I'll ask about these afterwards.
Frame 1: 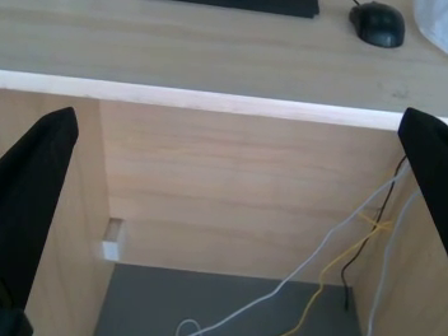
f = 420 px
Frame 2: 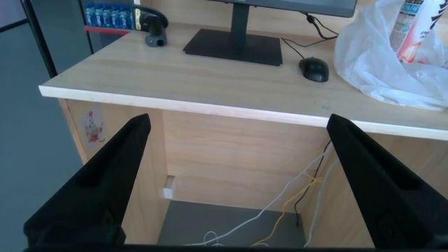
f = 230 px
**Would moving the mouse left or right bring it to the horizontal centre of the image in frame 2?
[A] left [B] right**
[A] left

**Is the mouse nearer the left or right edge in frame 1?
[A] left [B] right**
[B] right

